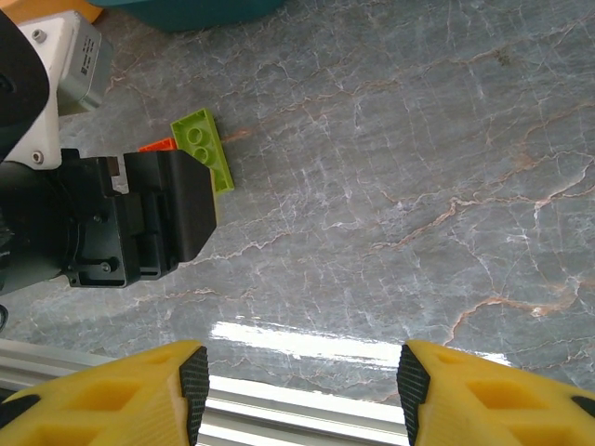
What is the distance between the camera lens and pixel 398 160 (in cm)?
24.2

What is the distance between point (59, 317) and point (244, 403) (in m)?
0.193

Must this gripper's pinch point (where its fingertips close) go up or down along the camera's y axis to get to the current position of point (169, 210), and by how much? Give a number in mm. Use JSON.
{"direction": "up", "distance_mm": 40}

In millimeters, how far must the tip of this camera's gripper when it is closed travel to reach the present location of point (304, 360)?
186

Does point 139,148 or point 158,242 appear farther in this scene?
point 139,148

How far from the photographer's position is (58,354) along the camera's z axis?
337 mm

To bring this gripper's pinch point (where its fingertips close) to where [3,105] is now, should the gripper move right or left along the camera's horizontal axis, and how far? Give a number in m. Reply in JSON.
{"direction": "left", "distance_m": 0.061}

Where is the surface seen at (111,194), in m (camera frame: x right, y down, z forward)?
(-0.085, -0.011, 0.161)

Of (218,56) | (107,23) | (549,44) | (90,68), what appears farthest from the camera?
(107,23)

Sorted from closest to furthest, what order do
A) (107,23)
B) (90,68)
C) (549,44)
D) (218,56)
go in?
(90,68) < (549,44) < (218,56) < (107,23)

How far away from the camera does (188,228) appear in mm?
193

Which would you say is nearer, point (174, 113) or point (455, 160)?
point (455, 160)

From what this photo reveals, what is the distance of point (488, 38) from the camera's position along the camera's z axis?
223 millimetres

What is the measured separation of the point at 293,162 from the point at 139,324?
191mm

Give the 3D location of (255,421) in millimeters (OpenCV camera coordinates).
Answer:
(-36, 158, 282)

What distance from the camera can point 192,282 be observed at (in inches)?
11.45

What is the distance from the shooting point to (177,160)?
18.6 cm

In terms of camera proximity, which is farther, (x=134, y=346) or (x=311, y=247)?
(x=134, y=346)

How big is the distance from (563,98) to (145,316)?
1.111 ft

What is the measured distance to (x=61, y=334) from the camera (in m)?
0.334

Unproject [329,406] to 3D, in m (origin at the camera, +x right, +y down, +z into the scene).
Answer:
(0.021, 0.136, 0.263)

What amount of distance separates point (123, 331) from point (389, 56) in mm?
305

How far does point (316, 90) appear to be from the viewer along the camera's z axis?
10.08 inches

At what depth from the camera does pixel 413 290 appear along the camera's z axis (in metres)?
0.242

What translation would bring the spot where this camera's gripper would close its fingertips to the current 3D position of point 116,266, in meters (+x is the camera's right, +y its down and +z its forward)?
(-0.084, -0.014, 0.070)

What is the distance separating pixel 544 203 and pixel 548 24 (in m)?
0.106

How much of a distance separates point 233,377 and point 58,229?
184mm
